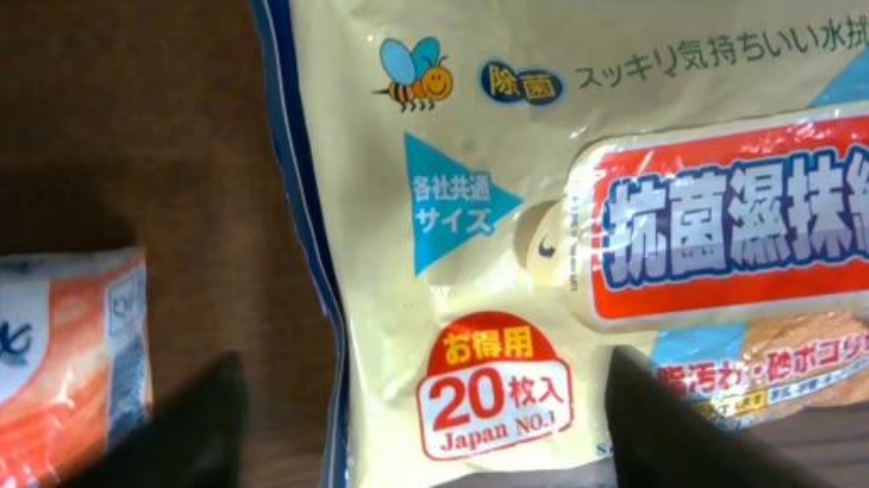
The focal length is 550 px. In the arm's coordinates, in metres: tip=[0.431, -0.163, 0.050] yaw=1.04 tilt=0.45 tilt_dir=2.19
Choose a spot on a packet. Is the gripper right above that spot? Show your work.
Packet: at (637, 166)
Spot straight below the gripper: (401, 327)
Gap right in the image ~ 0.055 m
Gap up in the image ~ 0.037 m
Image right, in the arm's axes = (cos(yaw), sin(yaw)) = (cos(1.04), sin(1.04)) = (0.506, 0.862)
Image up, in the arm's axes = (-sin(yaw), cos(yaw)) = (-0.862, 0.506)
Move = gap right * image right + gap up * image up = 0.055 * (0.506, 0.862) + 0.037 * (-0.862, 0.506) = (-0.004, 0.066) m
Target = tip + move = (0.431, -0.163) + (-0.004, 0.066) = (0.427, -0.097) m
Distance to move = sqrt((-0.004)**2 + 0.066**2) = 0.066 m
Lined up (within 0.02 m)? 0.066 >= 0.02, so no
